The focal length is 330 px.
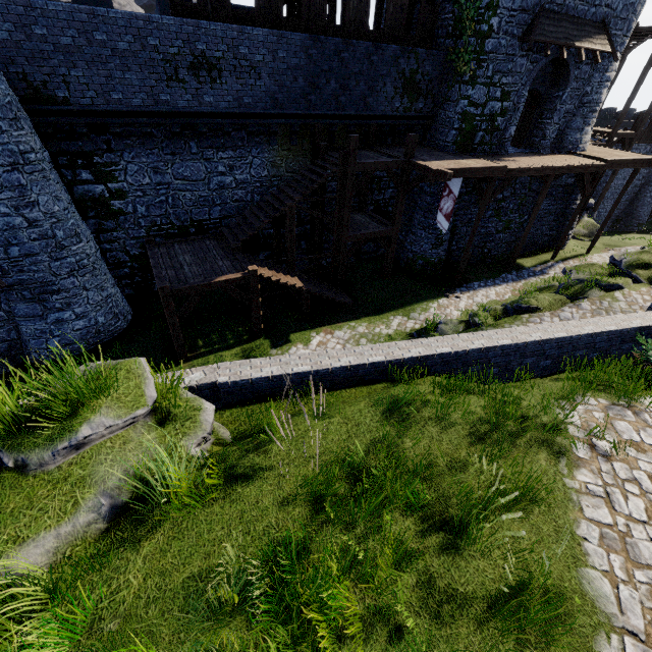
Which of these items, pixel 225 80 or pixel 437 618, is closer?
pixel 437 618

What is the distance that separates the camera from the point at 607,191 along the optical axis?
27516mm

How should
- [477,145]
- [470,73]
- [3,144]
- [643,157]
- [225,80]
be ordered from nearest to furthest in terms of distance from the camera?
[3,144]
[225,80]
[470,73]
[477,145]
[643,157]

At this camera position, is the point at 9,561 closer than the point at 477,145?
Yes

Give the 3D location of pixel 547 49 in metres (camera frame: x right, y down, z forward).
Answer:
(9.87, -12.32, 14.52)

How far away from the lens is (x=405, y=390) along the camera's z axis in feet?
19.5

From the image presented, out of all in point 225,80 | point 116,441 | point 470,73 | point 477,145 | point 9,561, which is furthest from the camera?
point 477,145

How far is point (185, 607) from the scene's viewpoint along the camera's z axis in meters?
3.28

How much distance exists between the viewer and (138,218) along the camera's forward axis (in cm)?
1371

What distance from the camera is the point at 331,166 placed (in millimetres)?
13477

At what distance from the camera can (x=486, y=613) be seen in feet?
11.1

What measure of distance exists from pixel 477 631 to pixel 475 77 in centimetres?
1918

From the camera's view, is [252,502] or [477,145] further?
[477,145]

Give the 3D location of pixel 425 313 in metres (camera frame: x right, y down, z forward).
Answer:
(4.70, -0.60, 15.43)

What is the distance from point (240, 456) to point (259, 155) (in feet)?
45.6

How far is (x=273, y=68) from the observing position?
1266cm

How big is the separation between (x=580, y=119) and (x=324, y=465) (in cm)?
2421

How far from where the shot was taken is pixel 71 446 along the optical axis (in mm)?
3816

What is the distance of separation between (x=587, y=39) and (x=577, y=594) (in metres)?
22.3

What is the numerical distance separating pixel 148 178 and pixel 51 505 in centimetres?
1307

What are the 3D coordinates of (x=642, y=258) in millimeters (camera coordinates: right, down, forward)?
(14449, -3094, 14891)

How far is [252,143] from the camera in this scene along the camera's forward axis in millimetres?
14039

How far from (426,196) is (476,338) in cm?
1263
